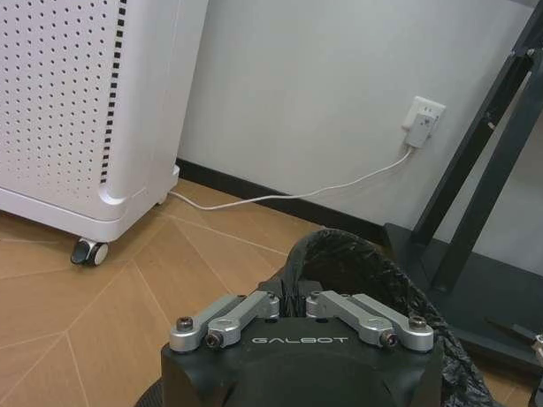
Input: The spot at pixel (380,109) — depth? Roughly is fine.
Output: 37 inches
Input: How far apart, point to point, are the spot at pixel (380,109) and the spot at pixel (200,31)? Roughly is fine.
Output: 20 inches
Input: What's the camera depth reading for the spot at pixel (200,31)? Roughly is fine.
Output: 27 inches
